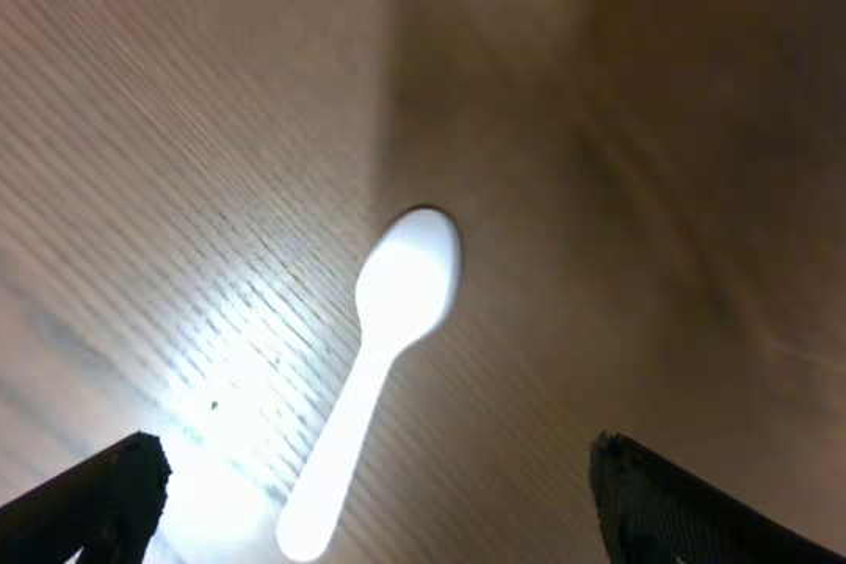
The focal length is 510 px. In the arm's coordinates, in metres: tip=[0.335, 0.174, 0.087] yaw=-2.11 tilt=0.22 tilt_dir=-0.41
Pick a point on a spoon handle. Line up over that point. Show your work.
Spoon handle: at (309, 517)
Spot straight below the gripper: (379, 310)
Error right in the image ≈ -0.029 m
Error up in the image ≈ -0.094 m
Image right, in the arm's axes = (cos(yaw), sin(yaw)) = (cos(-2.11), sin(-2.11)) = (-0.513, -0.858)
Image up, in the arm's axes = (-sin(yaw), cos(yaw)) = (0.858, -0.513)
Move = error right × image right + error up × image up = -0.029 × (-0.513, -0.858) + (-0.094) × (0.858, -0.513) = (-0.066, 0.073) m
New position = tip + move = (0.335, 0.174) + (-0.066, 0.073) = (0.269, 0.247) m
Distance to move = √((-0.066)² + 0.073²) = 0.098 m
Already lined up (within 0.02 m)? 0.098 ≥ 0.02, so no
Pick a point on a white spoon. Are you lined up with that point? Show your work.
White spoon: at (406, 284)
Spot straight below the gripper: (379, 310)
Error right in the image ≈ 0.010 m
Error up in the image ≈ 0.011 m
Image right, in the arm's axes = (cos(yaw), sin(yaw)) = (cos(-2.11), sin(-2.11)) = (-0.513, -0.858)
Image up, in the arm's axes = (-sin(yaw), cos(yaw)) = (0.858, -0.513)
Move = error right × image right + error up × image up = 0.010 × (-0.513, -0.858) + 0.011 × (0.858, -0.513) = (0.004, -0.014) m
New position = tip + move = (0.335, 0.174) + (0.004, -0.014) = (0.339, 0.160) m
Distance to move = √(0.004² + (-0.014)²) = 0.015 m
Lined up (within 0.02 m)? 0.015 < 0.02, so yes
